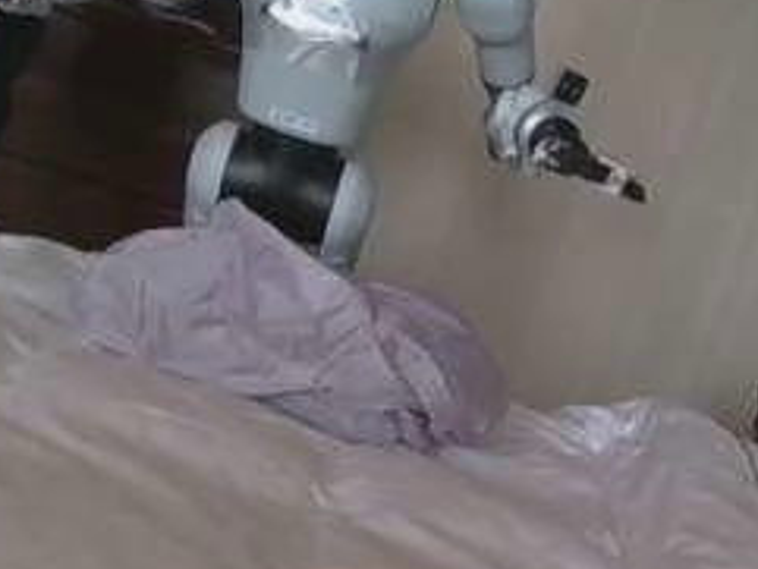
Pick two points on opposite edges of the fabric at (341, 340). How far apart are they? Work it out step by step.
Physical size ≈ 43.7 cm
Edges: (110, 252), (503, 403)
Size in the image = √((503 − 110)² + (403 − 252)²) = 421 px
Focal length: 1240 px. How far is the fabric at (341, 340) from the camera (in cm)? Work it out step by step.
Depth = focal length × physical size ÷ size in the image = 1240 × 43.7 ÷ 421 = 128.7 cm
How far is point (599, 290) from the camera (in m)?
3.509
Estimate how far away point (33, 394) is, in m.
1.002
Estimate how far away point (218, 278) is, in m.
1.250
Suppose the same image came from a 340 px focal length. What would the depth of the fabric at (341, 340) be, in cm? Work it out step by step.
Depth = focal length × physical size ÷ size in the image = 340 × 43.7 ÷ 421 = 35.3 cm
